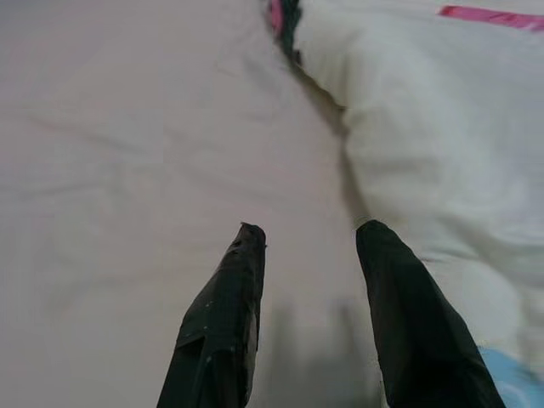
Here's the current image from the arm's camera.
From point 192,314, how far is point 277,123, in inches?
approx. 11 in
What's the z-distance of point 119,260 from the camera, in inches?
approx. 11 in
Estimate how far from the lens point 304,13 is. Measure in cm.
approx. 34 cm
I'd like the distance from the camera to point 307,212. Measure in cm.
approx. 28 cm
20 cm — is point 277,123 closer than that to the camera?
no
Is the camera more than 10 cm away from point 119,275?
yes
